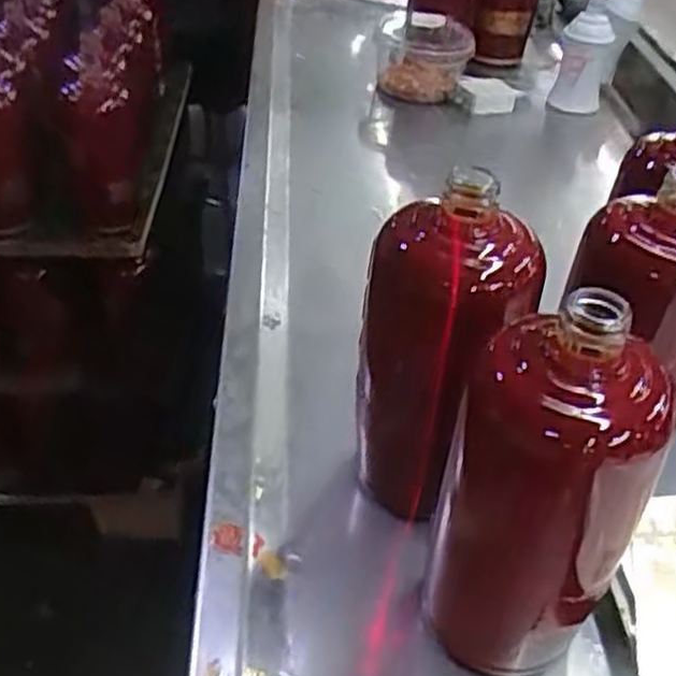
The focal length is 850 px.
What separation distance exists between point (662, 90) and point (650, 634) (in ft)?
2.703

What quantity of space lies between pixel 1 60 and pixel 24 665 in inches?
31.01

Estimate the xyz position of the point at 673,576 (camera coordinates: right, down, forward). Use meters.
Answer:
(0.171, 0.122, 0.433)

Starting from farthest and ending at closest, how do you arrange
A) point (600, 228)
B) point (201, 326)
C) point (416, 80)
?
1. point (201, 326)
2. point (416, 80)
3. point (600, 228)

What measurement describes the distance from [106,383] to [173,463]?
6.17 inches

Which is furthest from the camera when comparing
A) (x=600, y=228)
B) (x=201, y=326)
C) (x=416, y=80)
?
(x=201, y=326)

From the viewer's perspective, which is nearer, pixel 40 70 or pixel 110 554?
pixel 40 70

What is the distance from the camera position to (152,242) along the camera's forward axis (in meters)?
1.050

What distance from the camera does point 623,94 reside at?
108.6 centimetres

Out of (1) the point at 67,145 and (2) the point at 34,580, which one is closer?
(1) the point at 67,145

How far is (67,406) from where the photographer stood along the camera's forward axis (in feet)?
3.897

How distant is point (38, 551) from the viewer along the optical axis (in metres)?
1.224

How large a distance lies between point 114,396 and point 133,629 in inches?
13.02

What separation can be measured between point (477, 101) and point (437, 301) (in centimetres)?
61.8

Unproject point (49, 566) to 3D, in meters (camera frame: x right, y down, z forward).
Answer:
(-0.409, 0.325, 1.221)

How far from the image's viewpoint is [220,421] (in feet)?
1.693

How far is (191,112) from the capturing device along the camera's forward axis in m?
1.736

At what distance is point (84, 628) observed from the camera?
3.929 feet

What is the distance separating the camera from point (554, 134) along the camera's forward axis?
986 mm

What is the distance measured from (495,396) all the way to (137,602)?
1008mm

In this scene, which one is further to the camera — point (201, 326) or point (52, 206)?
point (201, 326)

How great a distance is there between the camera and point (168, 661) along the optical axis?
1.197m

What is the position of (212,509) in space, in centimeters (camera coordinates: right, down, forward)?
(-6.8, 9.4, 46.7)
